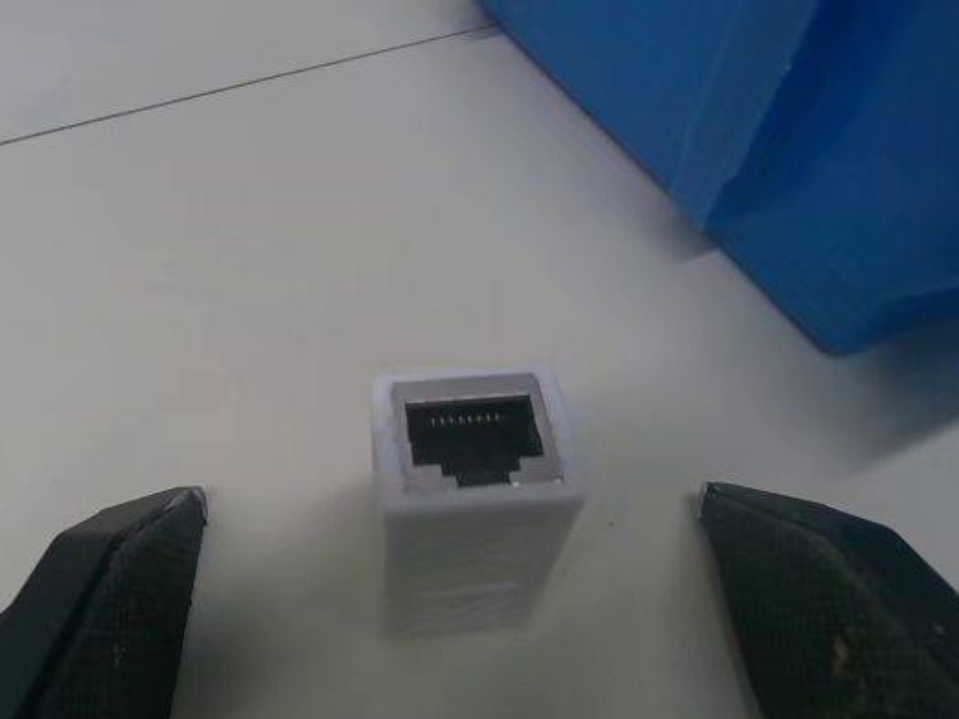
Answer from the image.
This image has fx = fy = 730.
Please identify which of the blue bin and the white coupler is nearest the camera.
white coupler
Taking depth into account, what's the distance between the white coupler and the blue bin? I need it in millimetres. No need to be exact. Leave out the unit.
80
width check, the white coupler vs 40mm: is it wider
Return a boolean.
false
